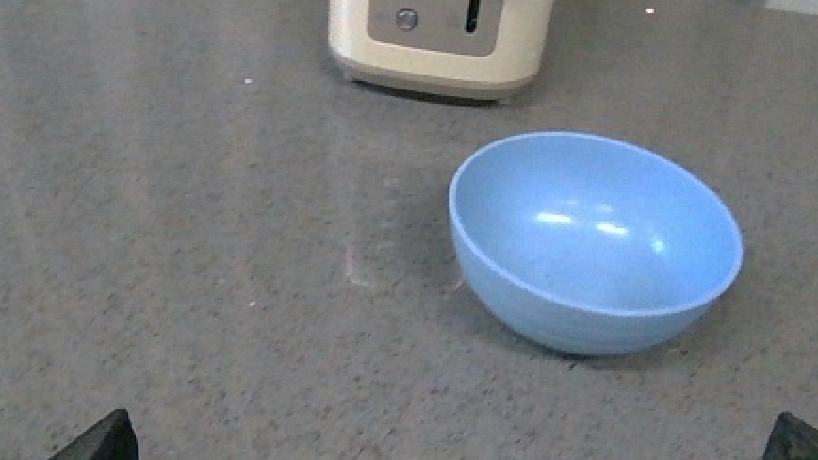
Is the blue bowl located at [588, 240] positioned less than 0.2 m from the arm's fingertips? No.
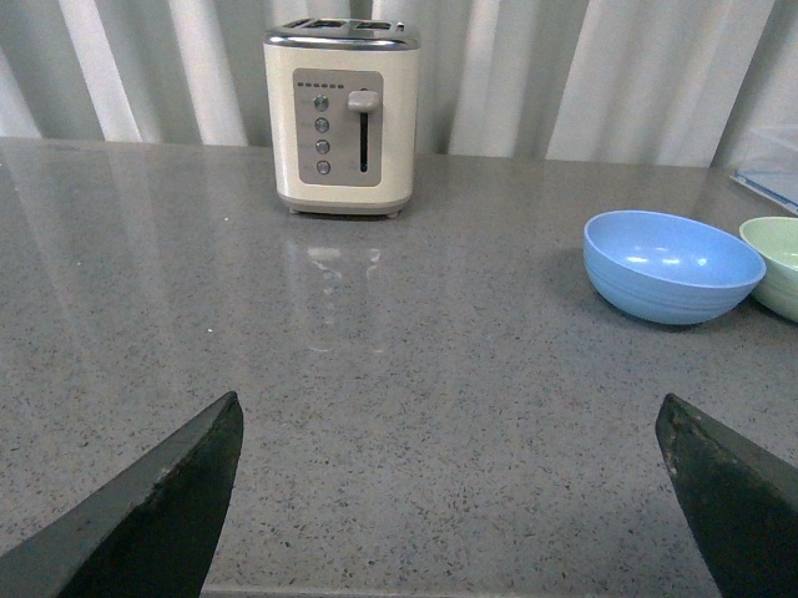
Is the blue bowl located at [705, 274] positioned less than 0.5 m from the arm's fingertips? Yes.
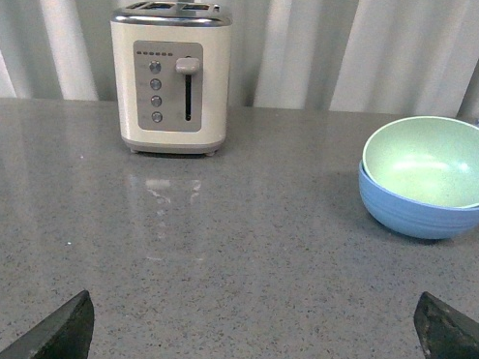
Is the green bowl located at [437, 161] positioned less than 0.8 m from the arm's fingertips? Yes.
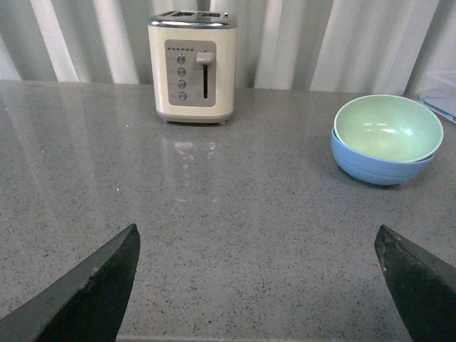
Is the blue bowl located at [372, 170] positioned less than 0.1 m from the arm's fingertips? No.
